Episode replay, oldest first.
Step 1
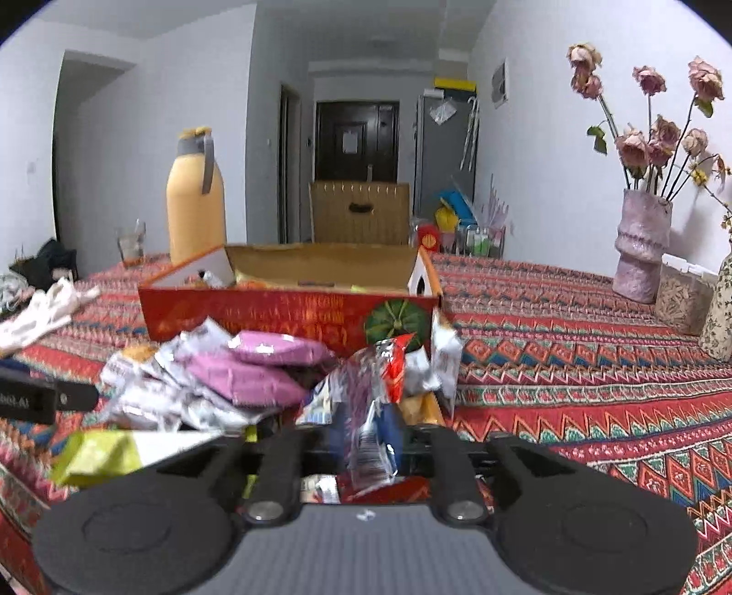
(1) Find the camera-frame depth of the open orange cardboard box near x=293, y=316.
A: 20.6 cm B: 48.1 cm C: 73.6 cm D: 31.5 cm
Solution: D
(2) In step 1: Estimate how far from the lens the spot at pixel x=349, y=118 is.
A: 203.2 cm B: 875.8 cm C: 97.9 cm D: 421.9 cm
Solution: D
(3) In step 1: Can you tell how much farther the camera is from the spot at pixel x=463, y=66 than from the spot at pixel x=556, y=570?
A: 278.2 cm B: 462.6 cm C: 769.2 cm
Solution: A
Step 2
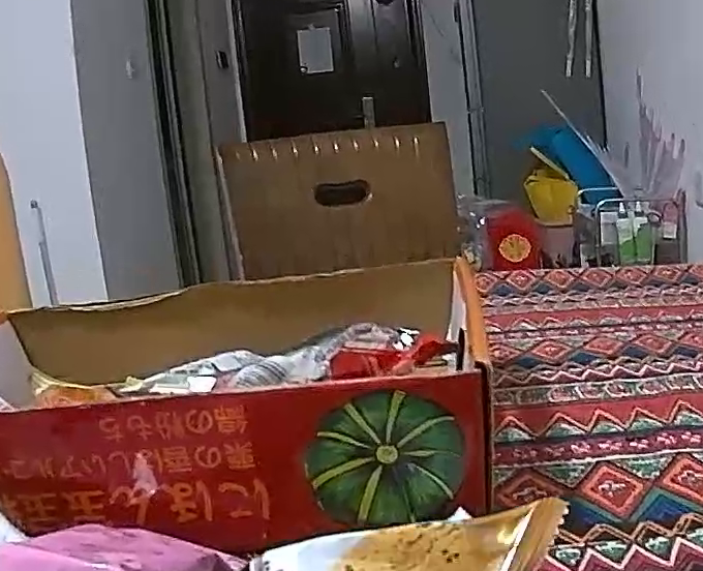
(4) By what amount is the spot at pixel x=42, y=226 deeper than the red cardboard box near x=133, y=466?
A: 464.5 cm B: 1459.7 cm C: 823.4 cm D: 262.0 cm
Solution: D
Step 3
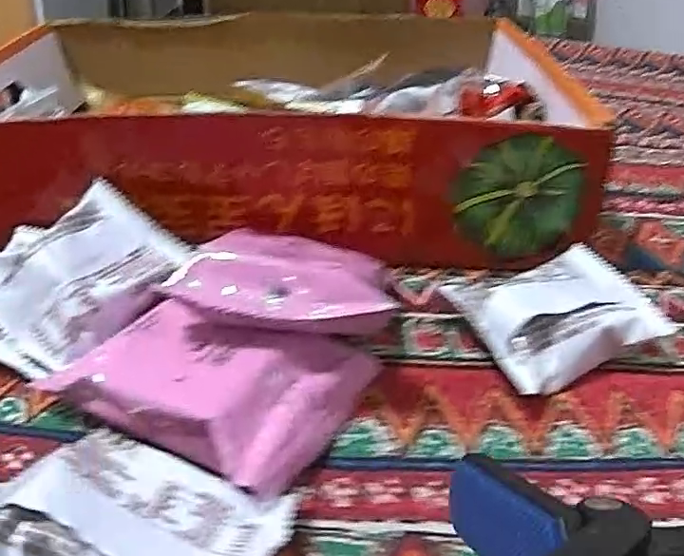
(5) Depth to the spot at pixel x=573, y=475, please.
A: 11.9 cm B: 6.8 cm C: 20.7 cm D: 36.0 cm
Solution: C
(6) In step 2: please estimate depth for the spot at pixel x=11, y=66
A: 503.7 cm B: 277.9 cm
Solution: B
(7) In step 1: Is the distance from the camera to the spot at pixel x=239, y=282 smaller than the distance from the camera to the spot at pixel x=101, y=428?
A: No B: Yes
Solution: A
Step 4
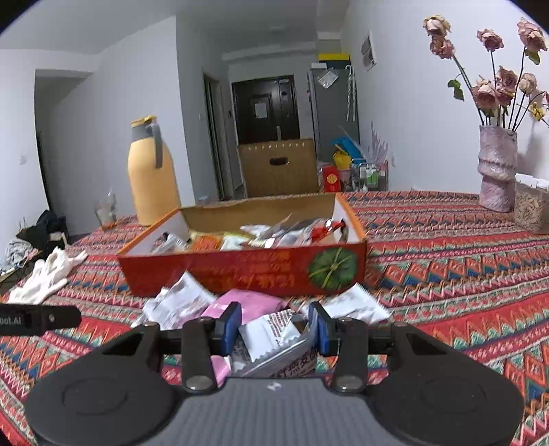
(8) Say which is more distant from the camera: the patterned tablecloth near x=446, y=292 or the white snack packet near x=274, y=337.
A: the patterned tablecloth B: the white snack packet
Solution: A
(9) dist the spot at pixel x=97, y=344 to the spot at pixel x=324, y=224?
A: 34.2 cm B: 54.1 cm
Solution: A
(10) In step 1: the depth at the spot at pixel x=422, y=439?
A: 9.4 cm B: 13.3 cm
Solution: A
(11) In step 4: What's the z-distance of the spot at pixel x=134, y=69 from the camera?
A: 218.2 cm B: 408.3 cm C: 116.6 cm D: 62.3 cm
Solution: A
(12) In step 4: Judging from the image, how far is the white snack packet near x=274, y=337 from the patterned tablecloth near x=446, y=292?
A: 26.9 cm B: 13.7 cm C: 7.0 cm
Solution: A
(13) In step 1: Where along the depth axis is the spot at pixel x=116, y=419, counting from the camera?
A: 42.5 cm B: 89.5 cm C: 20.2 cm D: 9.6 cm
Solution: C
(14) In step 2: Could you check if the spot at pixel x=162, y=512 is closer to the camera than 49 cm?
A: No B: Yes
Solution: B
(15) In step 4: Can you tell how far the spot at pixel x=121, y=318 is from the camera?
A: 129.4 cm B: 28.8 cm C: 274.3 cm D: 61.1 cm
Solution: B
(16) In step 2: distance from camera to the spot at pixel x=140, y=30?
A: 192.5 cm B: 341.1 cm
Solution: B
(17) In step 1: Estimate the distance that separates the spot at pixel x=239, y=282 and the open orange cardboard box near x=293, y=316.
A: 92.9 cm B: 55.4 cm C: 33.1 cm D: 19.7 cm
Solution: D
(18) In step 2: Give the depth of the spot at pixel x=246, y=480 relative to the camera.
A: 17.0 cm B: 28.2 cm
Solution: B
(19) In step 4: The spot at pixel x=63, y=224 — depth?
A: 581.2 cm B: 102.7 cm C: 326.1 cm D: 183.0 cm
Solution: D
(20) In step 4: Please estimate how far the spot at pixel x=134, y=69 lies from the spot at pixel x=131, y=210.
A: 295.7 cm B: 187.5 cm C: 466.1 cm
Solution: B
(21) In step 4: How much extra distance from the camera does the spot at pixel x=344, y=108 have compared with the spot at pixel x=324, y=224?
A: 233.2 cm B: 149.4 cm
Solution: A
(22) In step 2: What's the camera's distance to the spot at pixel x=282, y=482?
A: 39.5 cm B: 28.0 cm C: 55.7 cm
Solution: B
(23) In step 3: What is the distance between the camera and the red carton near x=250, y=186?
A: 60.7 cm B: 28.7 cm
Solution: B
